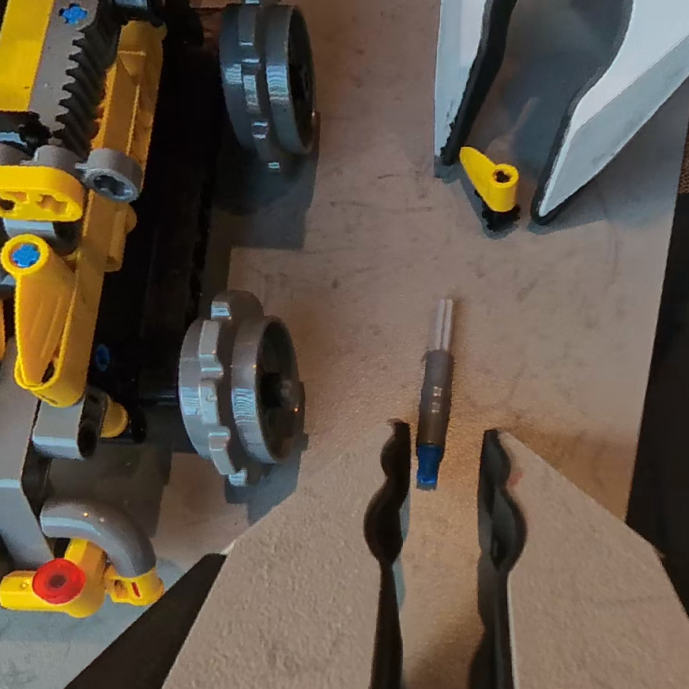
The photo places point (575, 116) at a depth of 157 mm.
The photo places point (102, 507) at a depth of 122 mm.
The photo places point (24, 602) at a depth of 120 mm.
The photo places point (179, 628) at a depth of 81 mm.
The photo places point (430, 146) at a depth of 191 mm.
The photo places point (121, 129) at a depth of 145 mm.
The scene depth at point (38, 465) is 124 mm.
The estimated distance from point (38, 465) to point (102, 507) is 13 mm.
